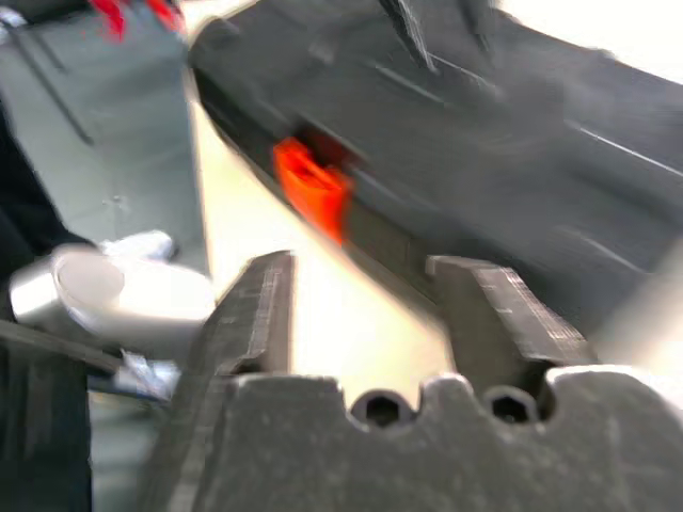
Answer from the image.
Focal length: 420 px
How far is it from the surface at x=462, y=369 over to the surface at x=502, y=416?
2.9 cm.

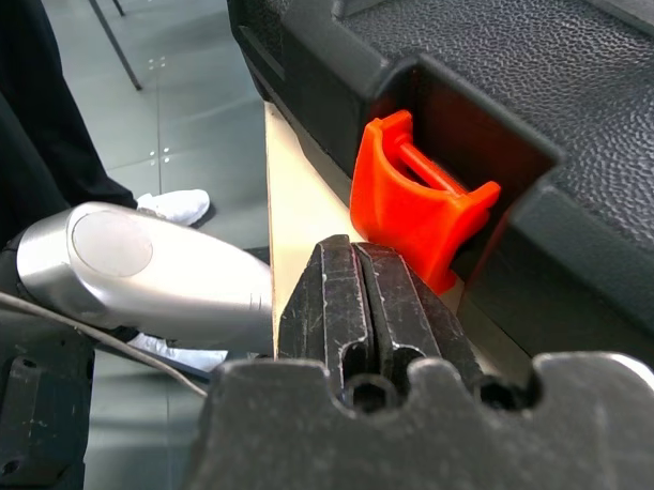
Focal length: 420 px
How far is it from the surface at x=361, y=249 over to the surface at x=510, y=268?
2.8 cm.

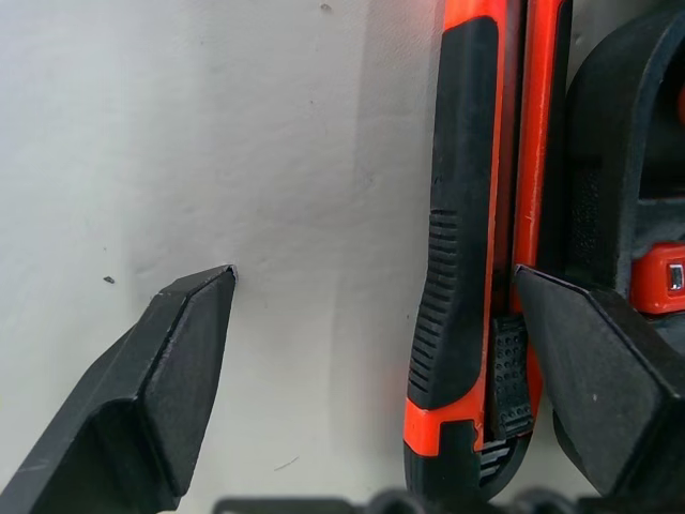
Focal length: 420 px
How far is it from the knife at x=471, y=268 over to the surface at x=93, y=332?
9.2 cm.

